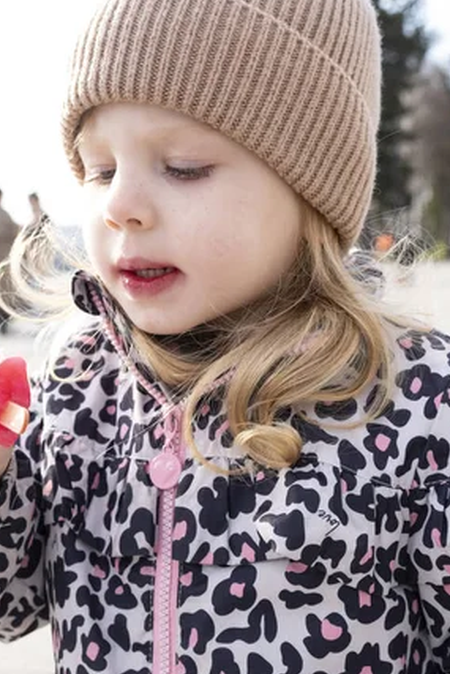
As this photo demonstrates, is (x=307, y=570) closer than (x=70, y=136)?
Yes

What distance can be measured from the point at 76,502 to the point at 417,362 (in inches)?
21.0

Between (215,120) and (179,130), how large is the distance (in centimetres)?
5

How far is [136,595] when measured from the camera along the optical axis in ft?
4.41

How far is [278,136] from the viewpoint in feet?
4.72

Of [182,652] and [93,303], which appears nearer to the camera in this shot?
[182,652]

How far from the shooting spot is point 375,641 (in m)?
1.30

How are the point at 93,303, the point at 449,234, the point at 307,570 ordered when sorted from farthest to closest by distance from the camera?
1. the point at 449,234
2. the point at 93,303
3. the point at 307,570

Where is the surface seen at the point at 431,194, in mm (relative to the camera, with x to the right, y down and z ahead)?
(8095, -5565, 39030)

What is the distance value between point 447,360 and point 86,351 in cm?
59

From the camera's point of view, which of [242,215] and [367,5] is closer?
[242,215]

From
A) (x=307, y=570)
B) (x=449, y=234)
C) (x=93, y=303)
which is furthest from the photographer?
(x=449, y=234)

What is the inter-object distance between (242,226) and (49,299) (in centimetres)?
52

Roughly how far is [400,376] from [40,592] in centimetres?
65

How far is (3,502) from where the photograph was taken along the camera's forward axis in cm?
141

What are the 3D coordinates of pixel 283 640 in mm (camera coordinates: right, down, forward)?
(75, 390, 1272)

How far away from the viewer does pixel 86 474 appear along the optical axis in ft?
4.76

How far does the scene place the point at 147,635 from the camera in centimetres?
132

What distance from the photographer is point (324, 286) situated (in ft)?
4.92

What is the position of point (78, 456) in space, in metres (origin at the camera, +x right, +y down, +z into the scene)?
(-0.22, 0.18, 1.46)

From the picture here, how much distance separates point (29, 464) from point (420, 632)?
24.8 inches

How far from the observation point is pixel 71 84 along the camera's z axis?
1485 mm

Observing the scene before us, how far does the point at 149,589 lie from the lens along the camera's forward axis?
133cm
